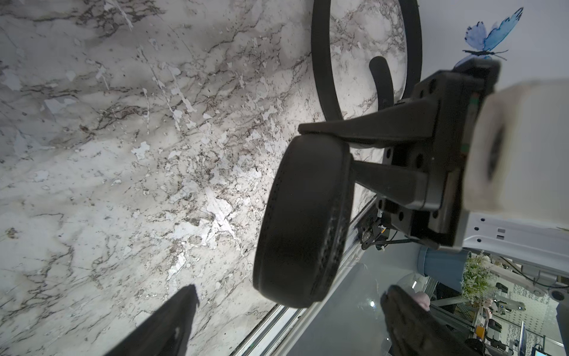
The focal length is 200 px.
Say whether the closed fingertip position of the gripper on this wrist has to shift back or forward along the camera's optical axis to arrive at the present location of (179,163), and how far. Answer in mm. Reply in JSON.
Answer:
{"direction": "forward", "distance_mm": 119}

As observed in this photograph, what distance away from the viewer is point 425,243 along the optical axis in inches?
4.41

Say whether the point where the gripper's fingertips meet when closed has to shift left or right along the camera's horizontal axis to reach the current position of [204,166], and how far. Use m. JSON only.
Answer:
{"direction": "left", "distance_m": 0.096}

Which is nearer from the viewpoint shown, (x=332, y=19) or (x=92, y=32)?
(x=92, y=32)

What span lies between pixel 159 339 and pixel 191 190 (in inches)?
6.71

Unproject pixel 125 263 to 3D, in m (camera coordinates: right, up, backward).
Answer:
(-0.157, -0.074, -0.192)

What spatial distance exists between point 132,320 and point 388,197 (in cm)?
26.2

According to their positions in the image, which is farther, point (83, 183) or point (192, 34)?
point (192, 34)

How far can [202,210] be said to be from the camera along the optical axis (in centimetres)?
23.4

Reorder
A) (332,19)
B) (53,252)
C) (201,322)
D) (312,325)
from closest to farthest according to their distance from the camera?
(53,252)
(201,322)
(332,19)
(312,325)

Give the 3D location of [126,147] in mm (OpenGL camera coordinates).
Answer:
(-150, 30, -185)

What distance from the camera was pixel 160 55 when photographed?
0.194 meters

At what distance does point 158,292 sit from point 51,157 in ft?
0.489

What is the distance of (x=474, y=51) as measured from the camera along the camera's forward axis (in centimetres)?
47.9

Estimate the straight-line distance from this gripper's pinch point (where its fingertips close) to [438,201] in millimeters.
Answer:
85

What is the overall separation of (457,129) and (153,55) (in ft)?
0.812

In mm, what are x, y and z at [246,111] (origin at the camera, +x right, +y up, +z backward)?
(-53, 84, -257)

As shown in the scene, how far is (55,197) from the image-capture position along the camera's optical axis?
0.524 ft

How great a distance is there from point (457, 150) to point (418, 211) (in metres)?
0.035

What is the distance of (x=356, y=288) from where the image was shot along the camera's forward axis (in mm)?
484

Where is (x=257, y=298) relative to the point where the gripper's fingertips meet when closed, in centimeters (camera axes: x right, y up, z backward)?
(-4.4, -11.2, -20.2)

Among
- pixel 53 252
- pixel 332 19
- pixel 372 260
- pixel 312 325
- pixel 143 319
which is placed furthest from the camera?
pixel 372 260

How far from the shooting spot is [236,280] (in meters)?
0.271

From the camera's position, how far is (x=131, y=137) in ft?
0.612

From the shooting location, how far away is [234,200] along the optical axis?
258mm

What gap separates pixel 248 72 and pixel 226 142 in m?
0.089

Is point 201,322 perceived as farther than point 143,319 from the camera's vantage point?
Yes
